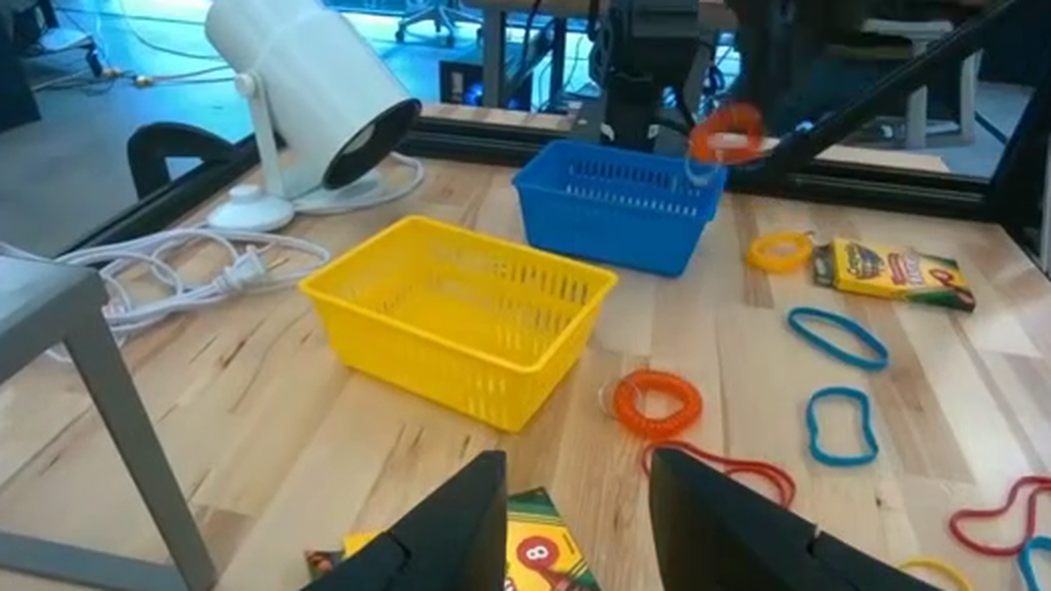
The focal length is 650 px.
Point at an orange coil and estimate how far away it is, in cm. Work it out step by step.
Position in the image: (646, 380)
Endpoints: (616, 391), (696, 418)
Size in the image = √((696 - 616)² + (418 - 391)²) = 84 px
Actual size ≈ 4.8 cm
Distance from the camera = focal length × actual size / size in the image = 650 × 4.8 / 84 = 37.1 cm
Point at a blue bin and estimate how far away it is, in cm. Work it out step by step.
Position in the image: (617, 210)
Endpoints: (514, 184), (703, 223)
Size in the image = √((703 - 514)² + (223 - 184)²) = 193 px
Actual size ≈ 14.5 cm
Distance from the camera = focal length × actual size / size in the image = 650 × 14.5 / 193 = 48.8 cm
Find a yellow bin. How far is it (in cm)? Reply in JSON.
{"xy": [457, 310], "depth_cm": 44.5}
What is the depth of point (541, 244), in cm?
53.1
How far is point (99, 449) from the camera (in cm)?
33.5
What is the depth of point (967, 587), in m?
0.29
